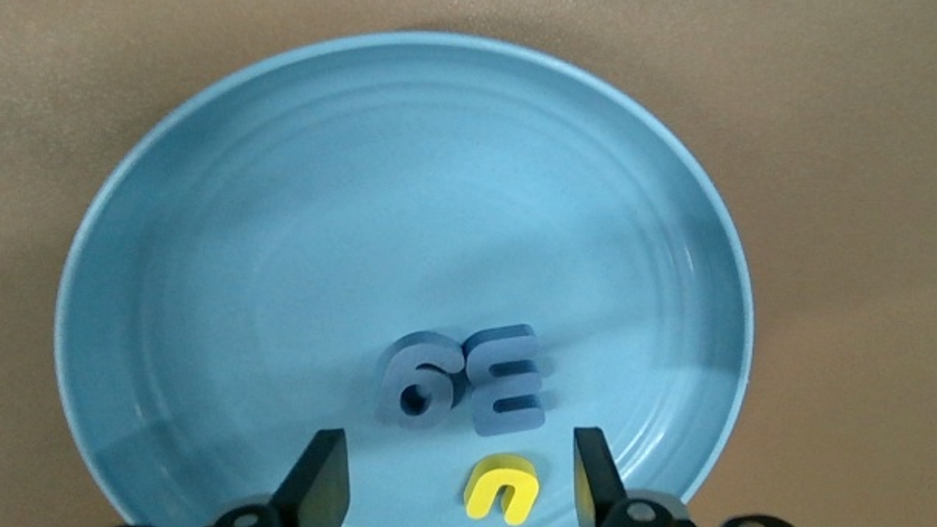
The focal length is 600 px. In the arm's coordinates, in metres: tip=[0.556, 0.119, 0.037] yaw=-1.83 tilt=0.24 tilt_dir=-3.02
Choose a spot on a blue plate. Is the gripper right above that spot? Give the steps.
Blue plate: pixel (360, 192)
Spot straight below the gripper: (456, 386)
Gap right in the picture ≈ -0.026 m
Gap up in the picture ≈ 0.064 m
Picture right, in the arm's axes = (cos(yaw), sin(yaw)) = (cos(-1.83), sin(-1.83)) = (-0.256, -0.967)
Picture up, in the arm's axes = (-sin(yaw), cos(yaw)) = (0.967, -0.256)
Move = gap right × picture right + gap up × picture up = -0.026 × (-0.256, -0.967) + 0.064 × (0.967, -0.256) = (0.069, 0.009) m
Target = tip + move = (0.556, 0.119) + (0.069, 0.009) = (0.625, 0.128) m
Length of the move = √(0.069² + 0.009²) = 0.070 m
Lined up (within 0.02 m)? 0.070 ≥ 0.02, so no
